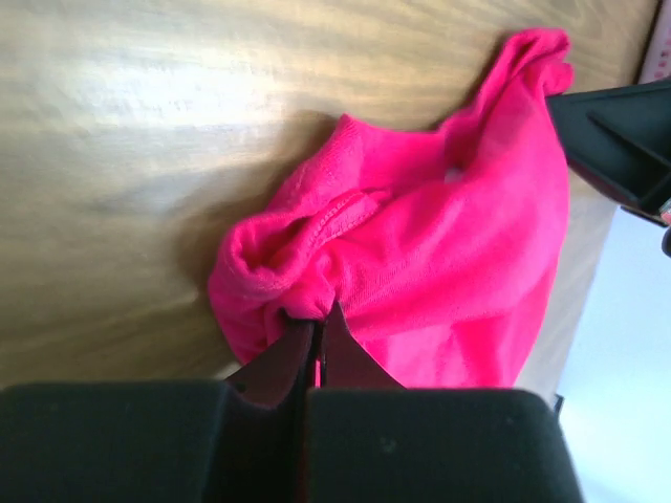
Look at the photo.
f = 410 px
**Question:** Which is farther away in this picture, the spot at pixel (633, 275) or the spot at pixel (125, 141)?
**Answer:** The spot at pixel (633, 275)

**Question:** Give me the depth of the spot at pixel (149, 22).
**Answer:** Around 8.7cm

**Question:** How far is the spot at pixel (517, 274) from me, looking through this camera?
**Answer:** Around 17.7cm

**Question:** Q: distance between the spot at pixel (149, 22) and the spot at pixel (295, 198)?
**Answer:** Around 5.7cm

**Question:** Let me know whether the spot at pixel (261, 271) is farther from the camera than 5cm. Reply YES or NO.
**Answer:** YES

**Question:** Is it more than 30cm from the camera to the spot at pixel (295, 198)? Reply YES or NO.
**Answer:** NO

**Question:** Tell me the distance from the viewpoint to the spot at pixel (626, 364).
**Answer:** Around 72.2cm

